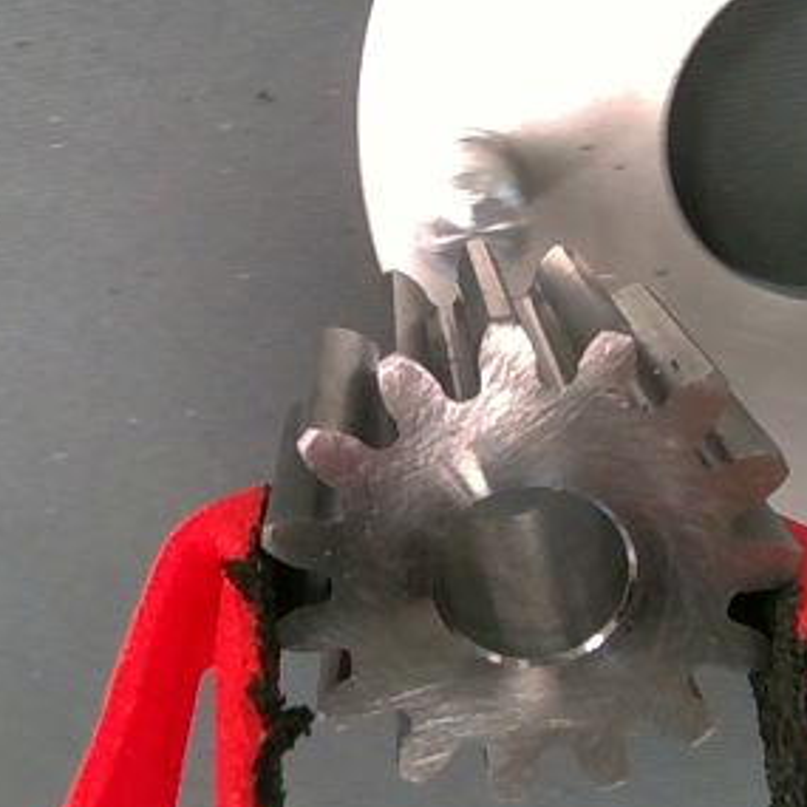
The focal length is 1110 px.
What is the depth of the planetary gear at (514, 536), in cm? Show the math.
Actual size ≈ 4.1 cm
Edges: (354, 335), (674, 735)
Size in the image = √((674 − 354)² + (735 − 335)²) = 512 px
Distance = focal length × actual size / size in the image = 1110 × 4.1 / 512 = 8.9 cm
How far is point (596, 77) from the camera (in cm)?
15.0
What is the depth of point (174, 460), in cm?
18.1
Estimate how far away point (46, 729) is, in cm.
19.9
